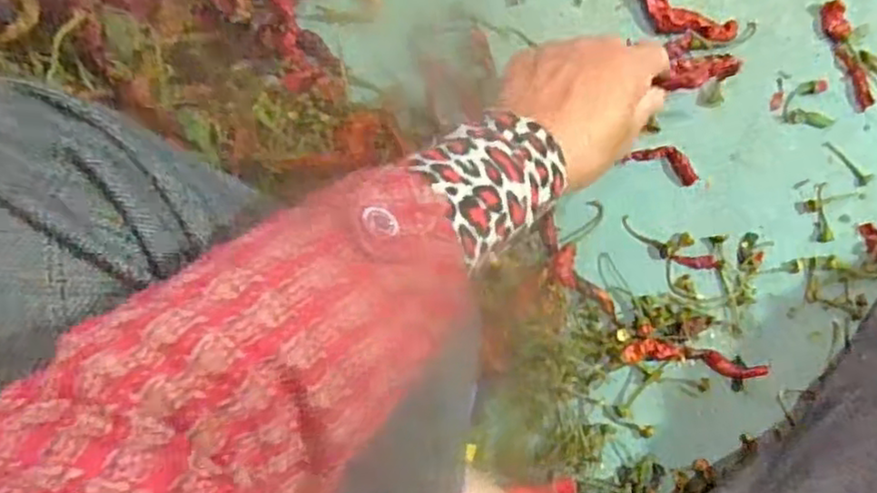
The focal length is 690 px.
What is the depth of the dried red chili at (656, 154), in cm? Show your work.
Edge pixels: (631, 152), (697, 181)
True span ≈ 4.9 cm
Span in pixels = sqrt((697 - 631)^2 + (181 - 152)^2) = 72 px
Depth = focal length * true span / span in pixels = 690 * 4.9 / 72 = 47.0 cm
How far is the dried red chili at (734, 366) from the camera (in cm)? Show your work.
Edge pixels: (698, 355), (767, 375)
True span ≈ 4.9 cm
Span in pixels = sqrt((767 - 698)^2 + (375 - 355)^2) = 72 px
Depth = focal length * true span / span in pixels = 690 * 4.9 / 72 = 47.0 cm
